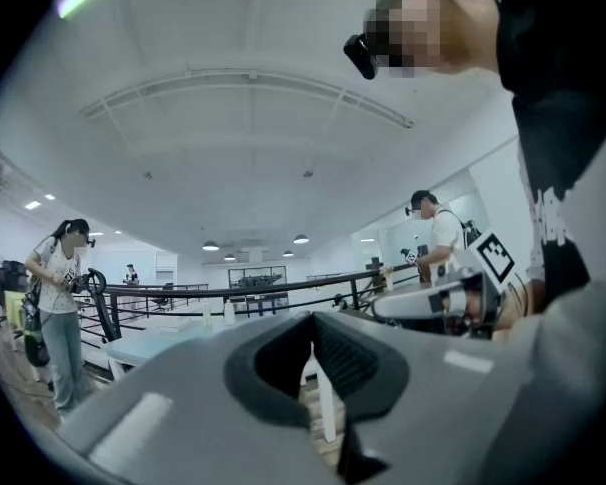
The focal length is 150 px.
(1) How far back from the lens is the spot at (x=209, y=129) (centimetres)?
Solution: 203.7 cm
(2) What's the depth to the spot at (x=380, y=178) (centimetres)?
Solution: 321.9 cm
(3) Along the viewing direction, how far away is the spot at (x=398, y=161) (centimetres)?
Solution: 265.4 cm
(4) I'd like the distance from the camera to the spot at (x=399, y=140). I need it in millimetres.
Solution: 2412 mm
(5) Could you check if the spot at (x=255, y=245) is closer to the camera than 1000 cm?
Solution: yes
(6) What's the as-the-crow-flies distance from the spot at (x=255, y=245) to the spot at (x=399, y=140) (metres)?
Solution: 6.140 m
